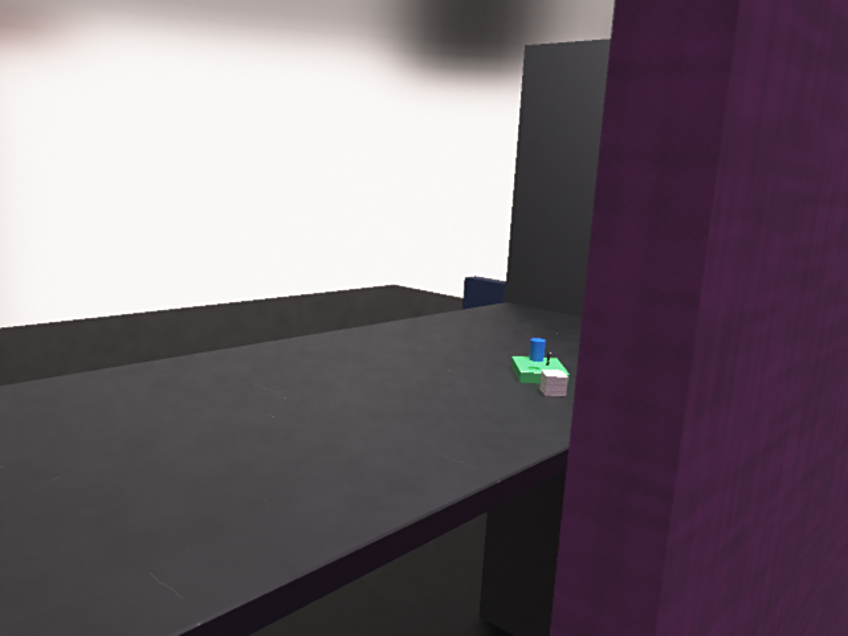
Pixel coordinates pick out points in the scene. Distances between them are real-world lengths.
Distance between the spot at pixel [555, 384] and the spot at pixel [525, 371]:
0.072 m
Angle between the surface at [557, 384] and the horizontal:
90°
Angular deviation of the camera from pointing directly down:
79°
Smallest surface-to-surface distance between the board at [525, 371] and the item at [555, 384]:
0.032 m
